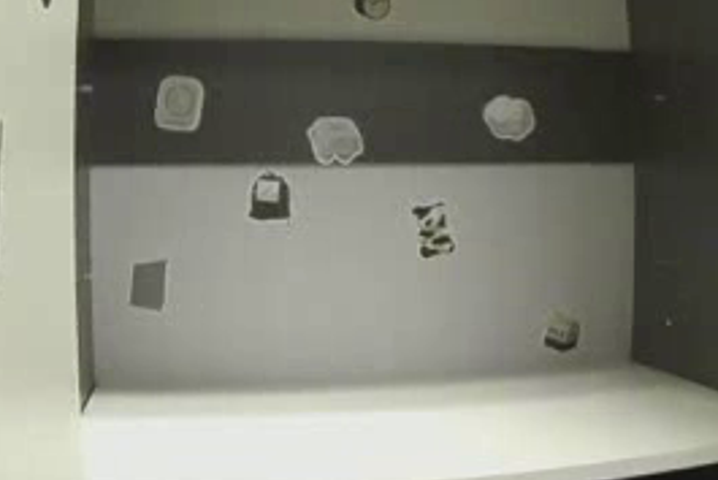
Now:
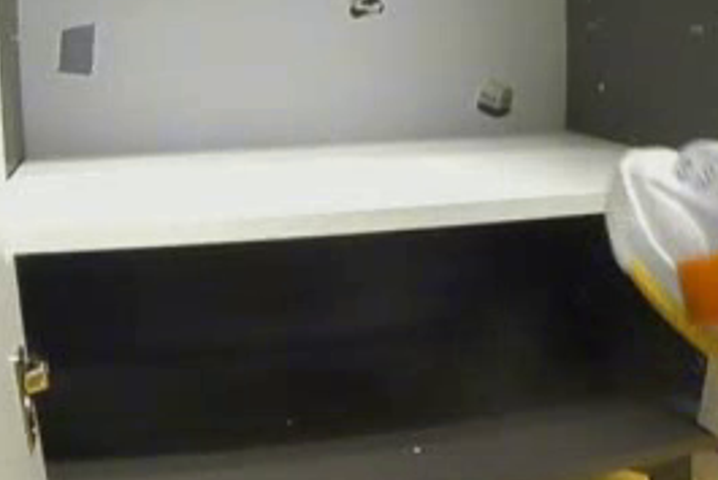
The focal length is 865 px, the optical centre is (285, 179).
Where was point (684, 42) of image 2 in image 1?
out of view
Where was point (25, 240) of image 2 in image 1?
out of view
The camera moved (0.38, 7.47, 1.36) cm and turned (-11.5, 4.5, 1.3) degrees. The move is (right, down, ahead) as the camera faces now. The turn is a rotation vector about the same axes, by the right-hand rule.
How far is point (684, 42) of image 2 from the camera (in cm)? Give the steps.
In image 1: out of view, so can't triangulate
Estimated depth: about 56.9 cm
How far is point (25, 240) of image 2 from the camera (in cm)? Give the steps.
In image 1: out of view, so can't triangulate
Estimated depth: about 42.7 cm
